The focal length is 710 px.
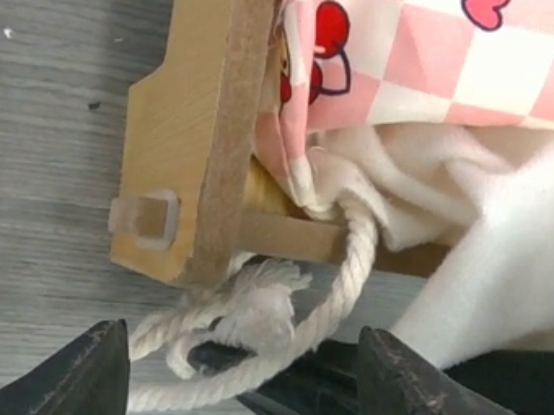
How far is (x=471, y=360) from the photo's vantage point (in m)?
0.156

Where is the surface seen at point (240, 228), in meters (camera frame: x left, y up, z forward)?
(0.008, -0.005, 0.159)

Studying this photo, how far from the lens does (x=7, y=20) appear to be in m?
0.234

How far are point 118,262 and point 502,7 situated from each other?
142 mm

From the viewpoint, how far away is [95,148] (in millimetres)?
245

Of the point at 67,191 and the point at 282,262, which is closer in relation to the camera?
the point at 282,262

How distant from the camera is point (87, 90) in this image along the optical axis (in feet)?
0.801

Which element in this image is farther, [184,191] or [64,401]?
[184,191]

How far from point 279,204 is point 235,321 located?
0.031 meters

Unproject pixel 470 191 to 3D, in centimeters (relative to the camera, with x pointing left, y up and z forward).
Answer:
(-4.1, 0.3, 15.3)

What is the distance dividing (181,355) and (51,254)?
7.5cm

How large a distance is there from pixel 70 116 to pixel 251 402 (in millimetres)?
120

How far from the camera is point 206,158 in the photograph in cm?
14.9

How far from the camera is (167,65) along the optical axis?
208mm

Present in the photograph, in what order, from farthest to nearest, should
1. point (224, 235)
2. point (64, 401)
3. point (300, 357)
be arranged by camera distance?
1. point (300, 357)
2. point (224, 235)
3. point (64, 401)

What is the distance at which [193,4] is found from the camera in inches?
7.40

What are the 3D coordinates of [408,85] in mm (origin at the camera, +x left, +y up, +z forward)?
(-28, 26, 152)

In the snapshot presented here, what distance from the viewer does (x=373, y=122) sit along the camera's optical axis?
0.159 m

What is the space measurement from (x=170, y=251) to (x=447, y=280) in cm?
6.2

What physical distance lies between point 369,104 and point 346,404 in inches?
2.65

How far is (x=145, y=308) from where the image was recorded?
251 millimetres

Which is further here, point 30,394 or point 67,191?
point 67,191

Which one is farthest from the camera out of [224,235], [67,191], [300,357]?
[67,191]
